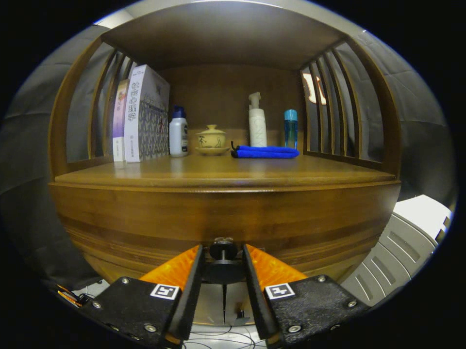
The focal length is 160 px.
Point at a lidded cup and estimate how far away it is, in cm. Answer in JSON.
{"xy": [211, 138], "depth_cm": 34.7}
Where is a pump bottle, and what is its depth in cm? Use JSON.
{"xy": [257, 121], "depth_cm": 37.2}
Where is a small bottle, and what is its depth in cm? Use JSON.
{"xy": [178, 132], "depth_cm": 32.8}
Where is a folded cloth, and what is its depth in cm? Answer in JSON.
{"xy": [265, 152], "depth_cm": 31.2}
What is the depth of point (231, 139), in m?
0.466
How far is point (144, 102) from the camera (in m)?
0.257
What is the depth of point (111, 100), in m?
0.252
